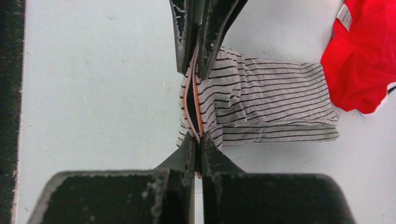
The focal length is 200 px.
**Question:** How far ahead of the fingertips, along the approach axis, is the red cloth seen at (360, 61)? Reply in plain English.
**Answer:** The gripper's remaining advance to be level with the red cloth seen at (360, 61) is 0.169m.

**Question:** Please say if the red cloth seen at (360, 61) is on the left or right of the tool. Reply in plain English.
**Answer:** From the hand's current position, the red cloth seen at (360, 61) is to the right.

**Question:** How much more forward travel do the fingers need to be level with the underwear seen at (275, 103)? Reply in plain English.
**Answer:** To be level with the underwear seen at (275, 103), the gripper must still advance 0.070m.

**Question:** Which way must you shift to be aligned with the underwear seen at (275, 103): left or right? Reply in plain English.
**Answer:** With respect to the fingers, the underwear seen at (275, 103) is located on the right.

